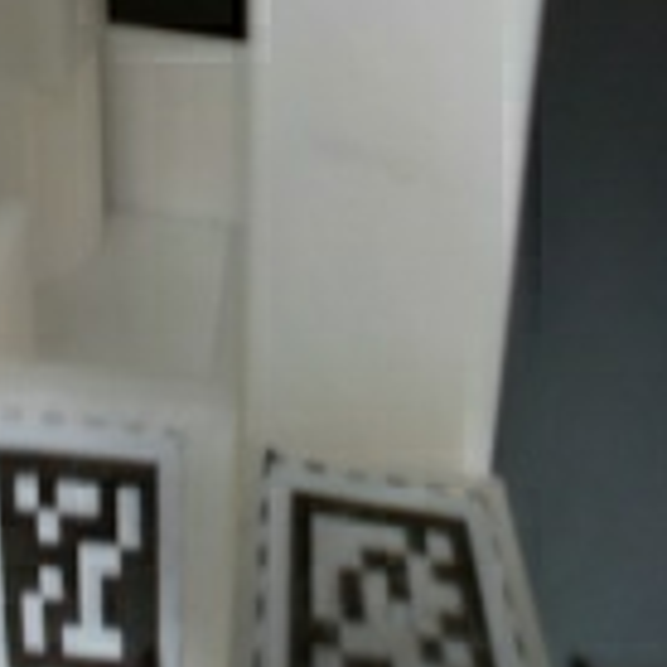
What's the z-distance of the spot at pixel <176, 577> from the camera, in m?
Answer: About 0.105 m.
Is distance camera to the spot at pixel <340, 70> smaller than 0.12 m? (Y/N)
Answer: Y
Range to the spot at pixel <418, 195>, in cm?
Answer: 8.6 cm from the camera.
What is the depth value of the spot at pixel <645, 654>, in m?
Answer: The camera is 0.226 m from the spot at pixel <645, 654>.
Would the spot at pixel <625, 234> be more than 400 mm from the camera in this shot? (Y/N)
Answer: N
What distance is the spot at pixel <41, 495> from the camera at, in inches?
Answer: About 4.0 in from the camera.
